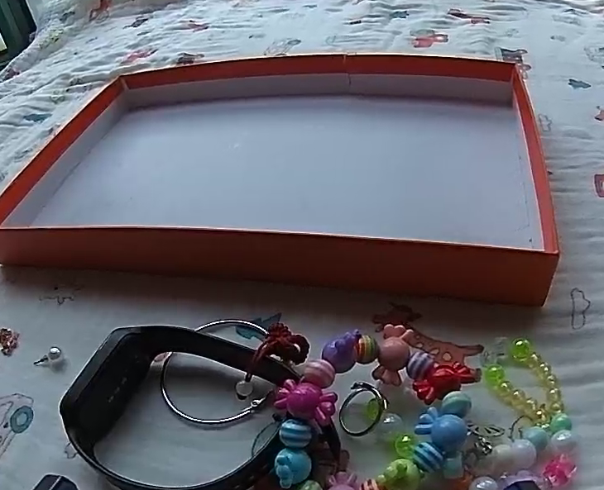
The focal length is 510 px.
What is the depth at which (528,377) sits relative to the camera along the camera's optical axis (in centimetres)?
17.0

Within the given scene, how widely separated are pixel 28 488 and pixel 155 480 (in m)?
0.056

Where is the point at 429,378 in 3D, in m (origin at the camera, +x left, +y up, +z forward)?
(-0.042, -0.043, 0.158)

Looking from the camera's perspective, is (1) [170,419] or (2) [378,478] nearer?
(2) [378,478]

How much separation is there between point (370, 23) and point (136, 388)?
1.319 feet

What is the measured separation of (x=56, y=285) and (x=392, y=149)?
0.201 metres

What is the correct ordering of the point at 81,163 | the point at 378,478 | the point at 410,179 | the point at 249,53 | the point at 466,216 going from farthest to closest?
the point at 249,53 > the point at 81,163 > the point at 410,179 > the point at 466,216 > the point at 378,478

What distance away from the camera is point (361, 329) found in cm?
19.8

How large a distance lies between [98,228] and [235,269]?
68 mm

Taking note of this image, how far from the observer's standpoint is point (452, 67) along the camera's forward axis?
0.318 m

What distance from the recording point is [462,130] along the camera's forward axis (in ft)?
0.973

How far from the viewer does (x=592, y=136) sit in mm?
285

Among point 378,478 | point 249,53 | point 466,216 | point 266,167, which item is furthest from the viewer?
point 249,53

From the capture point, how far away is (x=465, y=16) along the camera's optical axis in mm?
448

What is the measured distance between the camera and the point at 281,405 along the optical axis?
0.154 meters

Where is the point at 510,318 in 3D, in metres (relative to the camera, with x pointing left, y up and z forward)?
(-0.084, -0.027, 0.192)

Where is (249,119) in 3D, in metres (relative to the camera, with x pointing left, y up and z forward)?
(0.035, 0.087, 0.342)

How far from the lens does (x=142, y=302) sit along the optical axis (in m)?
0.228

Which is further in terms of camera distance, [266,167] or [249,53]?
[249,53]

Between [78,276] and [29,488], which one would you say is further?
[78,276]

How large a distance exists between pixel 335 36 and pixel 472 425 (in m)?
0.379

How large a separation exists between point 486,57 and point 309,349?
12.48 inches

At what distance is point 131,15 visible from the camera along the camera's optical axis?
604mm
